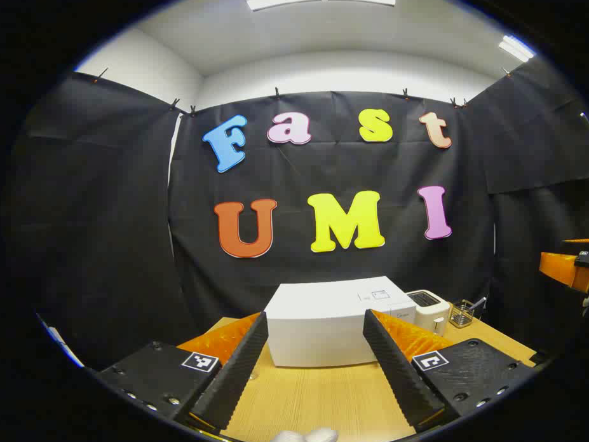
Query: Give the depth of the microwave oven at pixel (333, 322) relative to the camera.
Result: approximately 16.5 in
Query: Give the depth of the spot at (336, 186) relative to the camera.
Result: approximately 35.9 in
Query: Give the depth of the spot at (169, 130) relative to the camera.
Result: approximately 32.9 in
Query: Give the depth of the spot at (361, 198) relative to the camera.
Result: approximately 35.5 in
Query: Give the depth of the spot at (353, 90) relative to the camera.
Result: approximately 37.3 in
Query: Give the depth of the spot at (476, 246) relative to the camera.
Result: approximately 29.3 in
